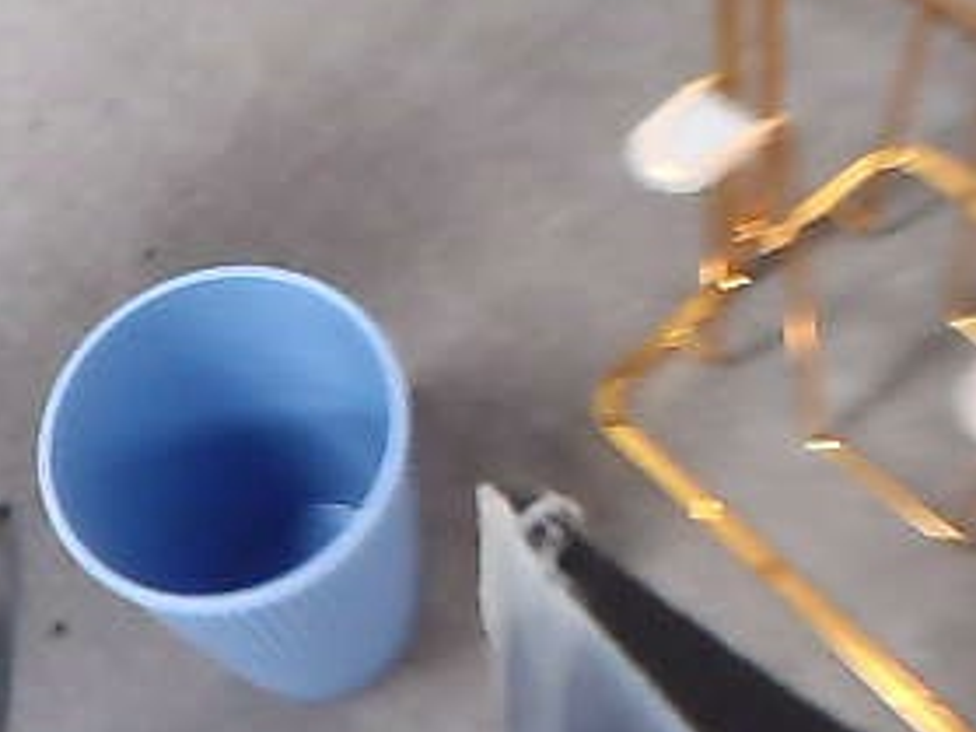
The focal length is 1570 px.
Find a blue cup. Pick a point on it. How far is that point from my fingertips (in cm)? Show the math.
Where the fingertips would meet: pixel (278, 537), depth ~ 13.4 cm
Blue cup: pixel (225, 429), depth ~ 41.4 cm
Ahead = object depth - fingertip depth = 41.4 - 13.4 = 28.0 cm
Right of the fingertips ~ -1.4 cm
Down from the fingertips ~ 2.6 cm
Distance = sqrt(ahead**2 + right**2 + down**2) = sqrt(28.0**2 + (-1.4)**2 + 2.6**2) = 28.2 cm
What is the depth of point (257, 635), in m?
0.346
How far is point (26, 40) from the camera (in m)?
0.563
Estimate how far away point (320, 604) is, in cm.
33.8
